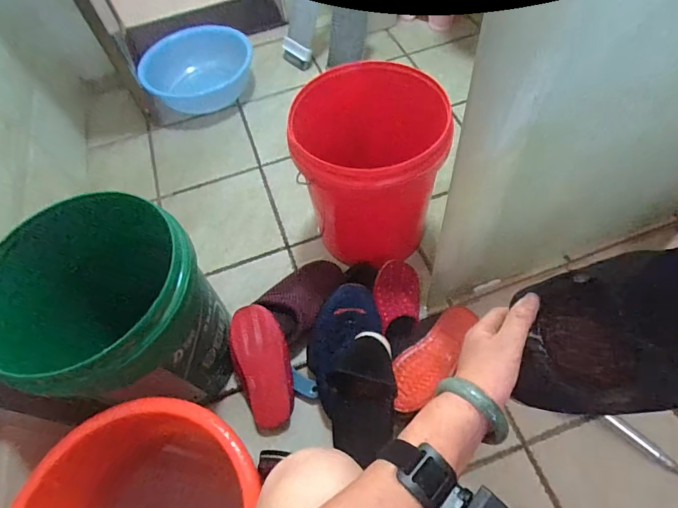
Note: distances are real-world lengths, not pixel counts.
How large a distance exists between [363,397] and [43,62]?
132.2cm

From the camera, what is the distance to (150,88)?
1247mm

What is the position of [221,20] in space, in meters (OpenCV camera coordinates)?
(-0.554, -1.103, 1.916)

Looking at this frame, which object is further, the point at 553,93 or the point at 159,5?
the point at 159,5

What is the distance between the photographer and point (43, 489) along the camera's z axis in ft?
1.737

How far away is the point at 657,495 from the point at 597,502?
100mm

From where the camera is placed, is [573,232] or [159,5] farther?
[159,5]

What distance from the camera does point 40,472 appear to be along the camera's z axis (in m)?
0.532

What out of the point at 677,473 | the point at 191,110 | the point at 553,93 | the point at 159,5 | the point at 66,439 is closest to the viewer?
the point at 553,93

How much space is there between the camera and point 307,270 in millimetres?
969

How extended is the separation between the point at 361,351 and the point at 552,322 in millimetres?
432

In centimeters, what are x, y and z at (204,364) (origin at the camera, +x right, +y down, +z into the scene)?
(-25.1, 20.6, 75.6)

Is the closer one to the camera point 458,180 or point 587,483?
point 458,180

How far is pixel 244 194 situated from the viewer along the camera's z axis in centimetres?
112.2

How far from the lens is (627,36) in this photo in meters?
0.446

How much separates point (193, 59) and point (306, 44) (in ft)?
1.253

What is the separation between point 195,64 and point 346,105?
2.749 ft

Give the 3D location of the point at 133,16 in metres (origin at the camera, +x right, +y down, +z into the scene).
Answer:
(-0.782, -0.905, 1.544)

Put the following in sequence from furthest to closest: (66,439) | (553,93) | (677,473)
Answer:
(677,473) → (66,439) → (553,93)

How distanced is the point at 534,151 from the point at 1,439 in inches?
37.51

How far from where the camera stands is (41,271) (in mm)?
663

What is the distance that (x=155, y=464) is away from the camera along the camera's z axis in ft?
2.143

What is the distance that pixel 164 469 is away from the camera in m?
0.663
